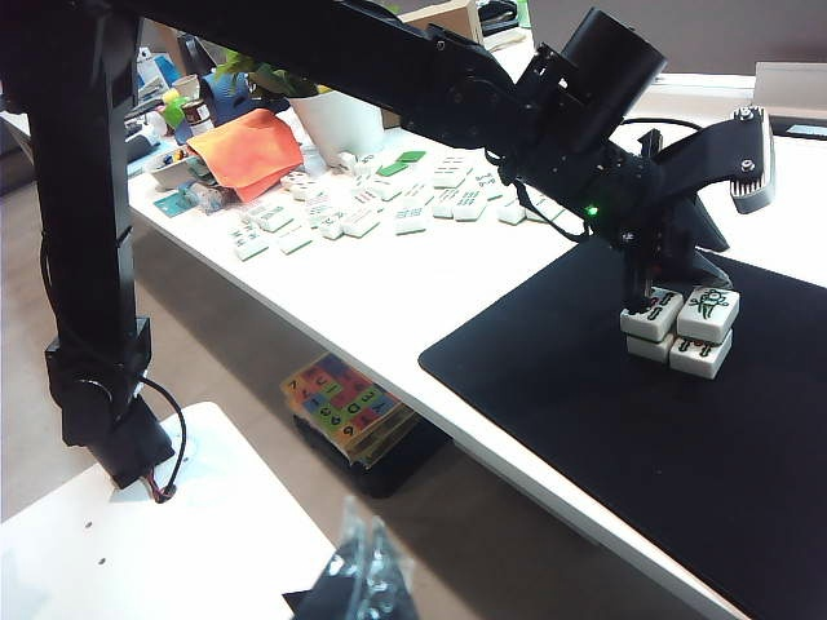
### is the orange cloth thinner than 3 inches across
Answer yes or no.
No

